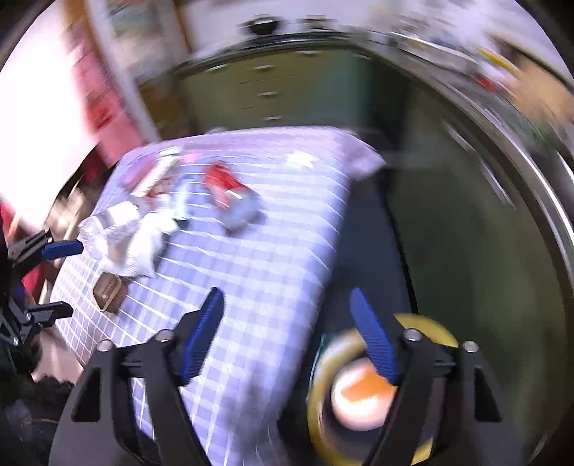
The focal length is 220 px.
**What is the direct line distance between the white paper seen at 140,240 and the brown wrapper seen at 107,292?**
Roughly 121 millimetres

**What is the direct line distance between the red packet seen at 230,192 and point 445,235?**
Roughly 642 millimetres

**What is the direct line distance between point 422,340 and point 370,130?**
Roughly 1349 millimetres

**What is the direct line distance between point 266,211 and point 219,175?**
Roughly 92 millimetres

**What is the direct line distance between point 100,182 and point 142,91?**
Roughly 727 millimetres

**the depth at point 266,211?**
Roughly 342 millimetres

